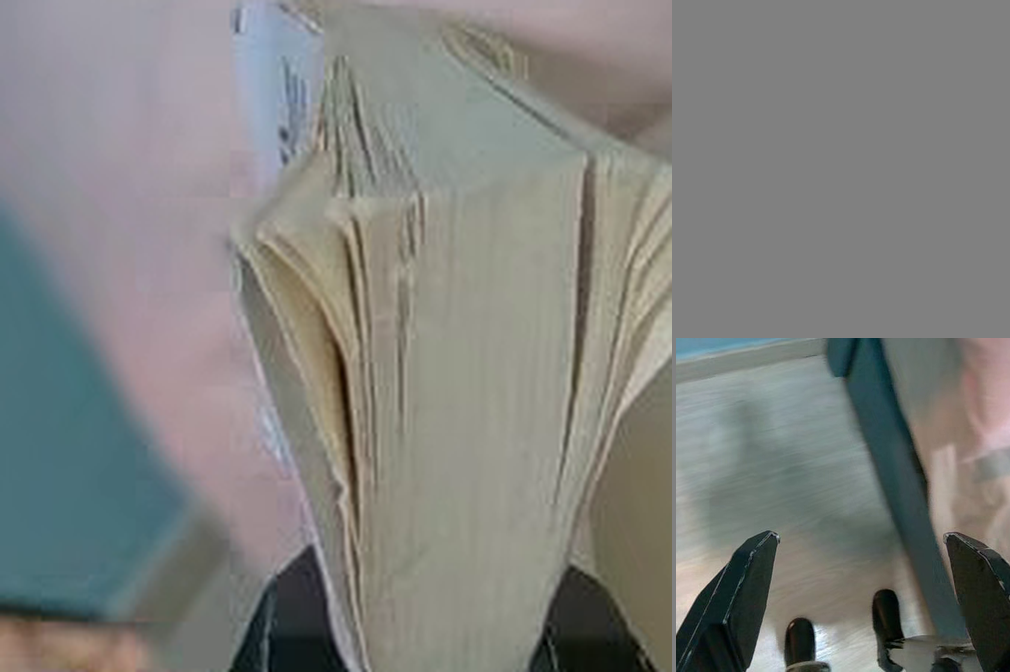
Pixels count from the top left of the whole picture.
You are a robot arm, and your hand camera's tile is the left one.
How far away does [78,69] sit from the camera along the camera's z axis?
37.0cm

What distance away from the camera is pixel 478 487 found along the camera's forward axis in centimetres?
7.9

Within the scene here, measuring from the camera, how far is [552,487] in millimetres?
80

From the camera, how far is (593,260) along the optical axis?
0.08 metres

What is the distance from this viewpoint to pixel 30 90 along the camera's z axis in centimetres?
38.9

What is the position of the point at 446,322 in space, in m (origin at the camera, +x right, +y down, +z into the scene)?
(0.007, -0.001, 0.078)

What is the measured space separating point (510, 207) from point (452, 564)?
0.02m

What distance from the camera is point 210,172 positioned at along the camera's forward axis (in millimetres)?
340

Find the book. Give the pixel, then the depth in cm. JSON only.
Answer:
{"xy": [461, 313], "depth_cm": 7.8}

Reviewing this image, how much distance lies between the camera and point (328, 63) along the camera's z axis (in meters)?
0.12

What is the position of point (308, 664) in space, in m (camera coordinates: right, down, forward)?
(-0.002, 0.022, 0.078)

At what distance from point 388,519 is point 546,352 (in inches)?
0.61

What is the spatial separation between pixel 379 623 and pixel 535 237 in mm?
27

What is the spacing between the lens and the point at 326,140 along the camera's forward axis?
0.304ft
